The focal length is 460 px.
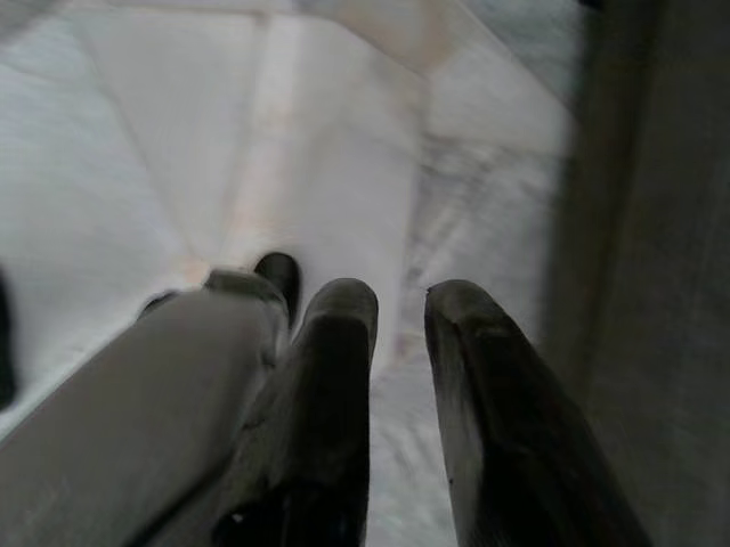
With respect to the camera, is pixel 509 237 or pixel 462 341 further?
pixel 509 237

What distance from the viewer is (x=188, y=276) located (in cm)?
62.7

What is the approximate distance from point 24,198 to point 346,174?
41.8 cm

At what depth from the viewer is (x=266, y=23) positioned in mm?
621

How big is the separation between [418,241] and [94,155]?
452 mm

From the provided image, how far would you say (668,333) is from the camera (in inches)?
15.65

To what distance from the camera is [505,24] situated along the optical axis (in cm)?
67.7

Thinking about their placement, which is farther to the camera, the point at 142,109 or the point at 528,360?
the point at 142,109

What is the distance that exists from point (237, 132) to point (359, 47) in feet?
0.69

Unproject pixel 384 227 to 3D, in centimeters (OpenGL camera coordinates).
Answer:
(3.5, 6.7, -66.4)

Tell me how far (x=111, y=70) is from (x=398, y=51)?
38.7 centimetres

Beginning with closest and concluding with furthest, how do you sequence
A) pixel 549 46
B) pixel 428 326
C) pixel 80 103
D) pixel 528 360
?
pixel 528 360 → pixel 428 326 → pixel 80 103 → pixel 549 46

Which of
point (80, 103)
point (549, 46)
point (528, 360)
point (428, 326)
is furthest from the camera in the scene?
point (549, 46)

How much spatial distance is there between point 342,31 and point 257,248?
0.33 m

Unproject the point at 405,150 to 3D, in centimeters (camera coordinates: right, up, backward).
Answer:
(6.5, 17.7, -66.3)

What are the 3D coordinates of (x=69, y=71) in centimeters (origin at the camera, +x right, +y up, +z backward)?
(-37.3, 26.1, -58.7)

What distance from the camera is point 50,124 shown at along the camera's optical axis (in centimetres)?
58.8

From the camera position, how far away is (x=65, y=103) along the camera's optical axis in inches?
23.20

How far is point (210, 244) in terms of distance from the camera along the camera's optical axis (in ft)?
2.06

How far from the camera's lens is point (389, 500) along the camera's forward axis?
2.293ft

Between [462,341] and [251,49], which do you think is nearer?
[462,341]

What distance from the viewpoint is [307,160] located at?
64.1 centimetres

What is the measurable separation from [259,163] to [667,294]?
501 mm
